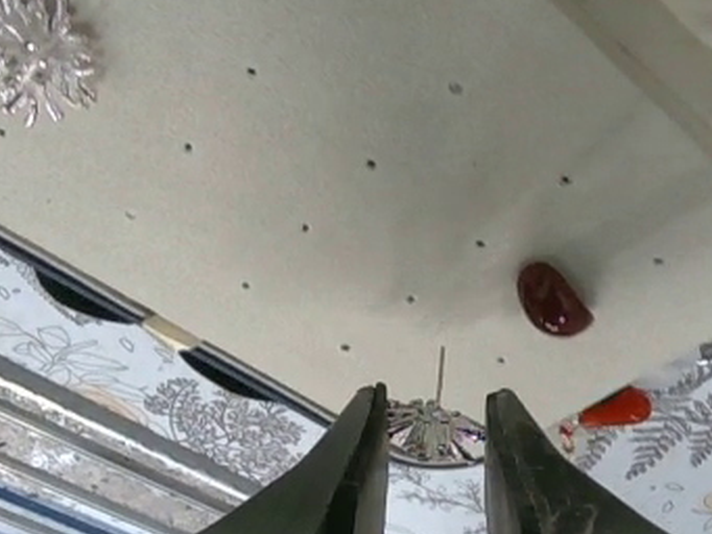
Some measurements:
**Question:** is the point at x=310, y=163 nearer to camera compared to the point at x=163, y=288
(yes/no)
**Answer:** Yes

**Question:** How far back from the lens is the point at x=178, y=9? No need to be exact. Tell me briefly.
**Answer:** The point at x=178, y=9 has a depth from the camera of 0.13 m.

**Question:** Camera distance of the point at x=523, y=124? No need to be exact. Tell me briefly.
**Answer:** The distance between the lens and the point at x=523, y=124 is 0.13 m.

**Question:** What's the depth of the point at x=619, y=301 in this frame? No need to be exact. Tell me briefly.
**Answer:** The point at x=619, y=301 has a depth from the camera of 0.16 m.

